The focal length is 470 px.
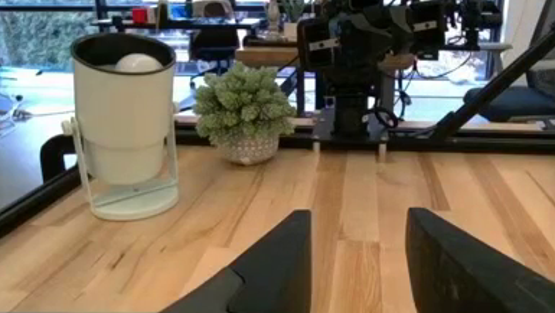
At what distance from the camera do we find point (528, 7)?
12.138 ft

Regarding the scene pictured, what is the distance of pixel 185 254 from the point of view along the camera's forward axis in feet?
1.583

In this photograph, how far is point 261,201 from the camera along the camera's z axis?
1.954ft

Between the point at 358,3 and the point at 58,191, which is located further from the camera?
the point at 58,191

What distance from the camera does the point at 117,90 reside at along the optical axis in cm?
47.1

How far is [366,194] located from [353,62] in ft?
0.561

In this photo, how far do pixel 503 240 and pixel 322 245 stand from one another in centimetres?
19.6

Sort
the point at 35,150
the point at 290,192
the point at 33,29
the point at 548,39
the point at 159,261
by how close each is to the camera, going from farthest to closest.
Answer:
the point at 33,29, the point at 35,150, the point at 548,39, the point at 290,192, the point at 159,261

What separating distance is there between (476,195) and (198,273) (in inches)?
14.54

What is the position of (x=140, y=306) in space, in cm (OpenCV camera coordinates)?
(-11.4, 12.7, 40.7)

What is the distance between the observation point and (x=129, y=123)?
491mm

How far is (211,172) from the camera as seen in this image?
693mm

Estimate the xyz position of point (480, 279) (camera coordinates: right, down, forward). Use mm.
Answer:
(31, 19, 69)

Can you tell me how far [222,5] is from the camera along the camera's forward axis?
372.3 centimetres

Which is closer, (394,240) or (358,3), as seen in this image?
(394,240)

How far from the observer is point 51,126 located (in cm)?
414.1

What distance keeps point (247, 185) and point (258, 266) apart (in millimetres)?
572

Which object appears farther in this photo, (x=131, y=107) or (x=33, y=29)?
(x=33, y=29)

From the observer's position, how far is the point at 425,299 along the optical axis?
0.295ft

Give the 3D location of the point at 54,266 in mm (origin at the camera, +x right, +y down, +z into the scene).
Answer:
(-215, 106, 473)

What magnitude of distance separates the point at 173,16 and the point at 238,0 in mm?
592

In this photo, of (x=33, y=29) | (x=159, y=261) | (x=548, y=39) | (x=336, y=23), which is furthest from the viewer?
(x=33, y=29)

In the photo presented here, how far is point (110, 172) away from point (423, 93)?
3.275 m
